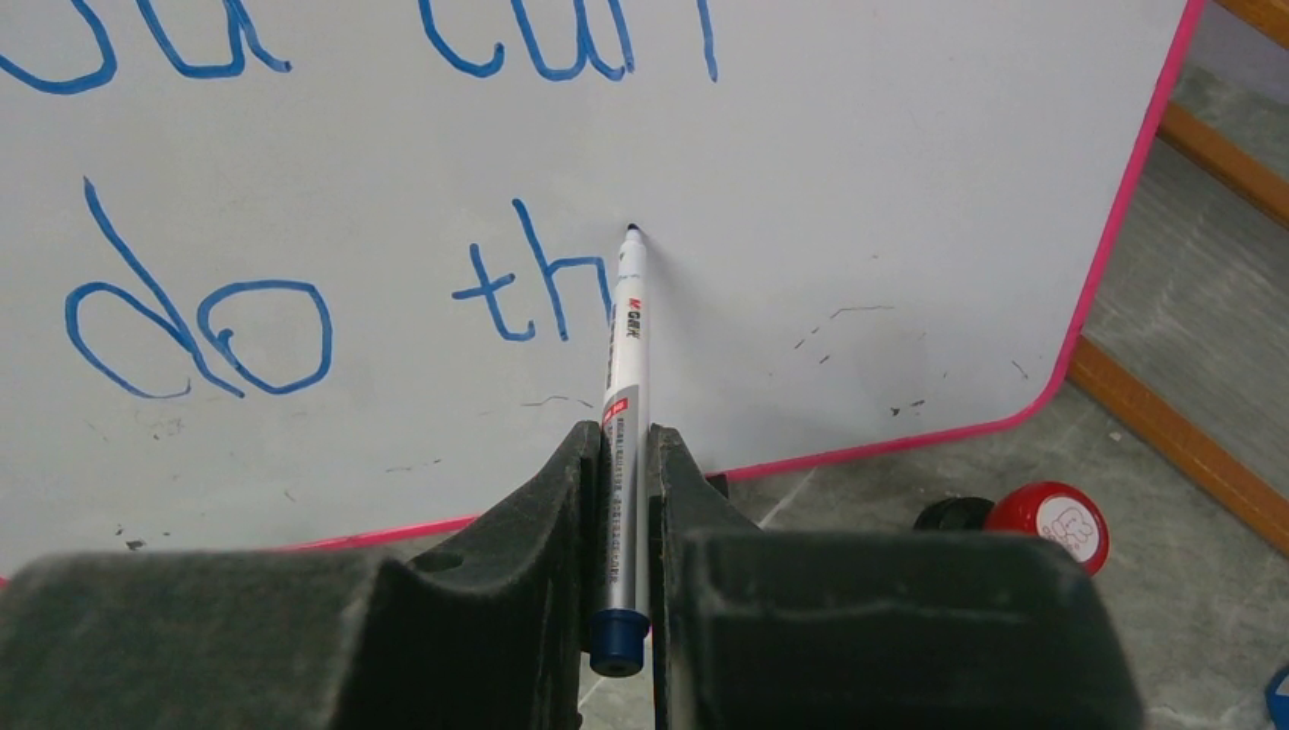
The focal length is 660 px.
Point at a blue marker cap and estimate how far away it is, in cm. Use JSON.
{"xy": [619, 627], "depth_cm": 10.2}
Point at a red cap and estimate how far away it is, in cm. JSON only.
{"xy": [1049, 510], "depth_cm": 22.7}
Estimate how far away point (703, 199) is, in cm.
19.5
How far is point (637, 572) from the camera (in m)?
0.11
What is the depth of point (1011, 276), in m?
0.24
